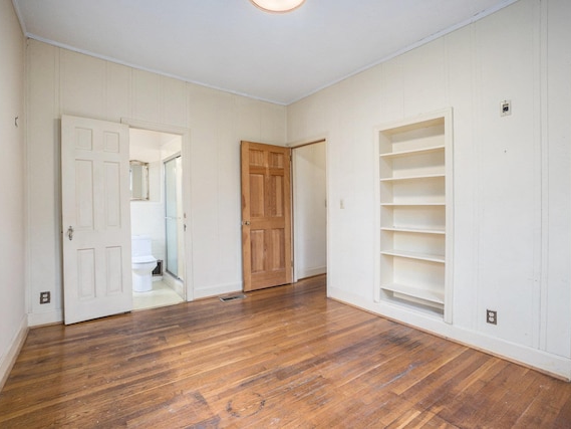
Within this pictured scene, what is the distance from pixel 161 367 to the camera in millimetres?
2291

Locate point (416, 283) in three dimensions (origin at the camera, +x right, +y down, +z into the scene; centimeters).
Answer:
(142, 74, 318)

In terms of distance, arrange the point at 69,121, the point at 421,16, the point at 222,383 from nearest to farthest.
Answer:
the point at 222,383 → the point at 421,16 → the point at 69,121

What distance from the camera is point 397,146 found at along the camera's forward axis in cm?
330

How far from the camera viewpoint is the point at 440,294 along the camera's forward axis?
9.54 ft

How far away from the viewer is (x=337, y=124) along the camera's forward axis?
377 centimetres

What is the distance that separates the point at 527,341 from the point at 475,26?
254cm

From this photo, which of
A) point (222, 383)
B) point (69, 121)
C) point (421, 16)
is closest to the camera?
point (222, 383)

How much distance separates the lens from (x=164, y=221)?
531 cm

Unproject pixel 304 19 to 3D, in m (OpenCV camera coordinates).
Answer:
(0.17, -1.67, 2.59)

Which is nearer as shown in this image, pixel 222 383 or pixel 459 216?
pixel 222 383

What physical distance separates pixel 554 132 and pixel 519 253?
2.96 ft

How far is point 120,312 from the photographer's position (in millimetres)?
3417

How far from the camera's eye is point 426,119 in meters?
2.80

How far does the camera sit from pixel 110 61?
338cm

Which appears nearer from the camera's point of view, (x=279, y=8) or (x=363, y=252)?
(x=279, y=8)

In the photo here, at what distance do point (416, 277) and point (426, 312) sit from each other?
0.40m

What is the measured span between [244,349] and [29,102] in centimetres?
306

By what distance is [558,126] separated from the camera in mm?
2015

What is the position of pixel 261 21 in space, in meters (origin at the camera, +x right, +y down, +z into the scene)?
(-0.20, -1.67, 2.64)

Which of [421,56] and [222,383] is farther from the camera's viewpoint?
[421,56]

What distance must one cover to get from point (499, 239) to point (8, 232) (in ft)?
12.3

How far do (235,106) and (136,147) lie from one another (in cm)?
196
